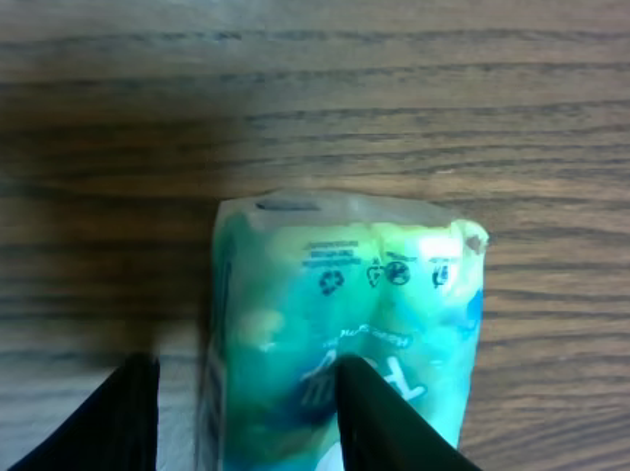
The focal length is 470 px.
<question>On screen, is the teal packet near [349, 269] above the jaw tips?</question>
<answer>yes</answer>
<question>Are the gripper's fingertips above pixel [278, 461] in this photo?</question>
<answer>yes</answer>
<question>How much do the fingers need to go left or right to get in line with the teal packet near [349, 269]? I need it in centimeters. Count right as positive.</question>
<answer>+1.5</answer>
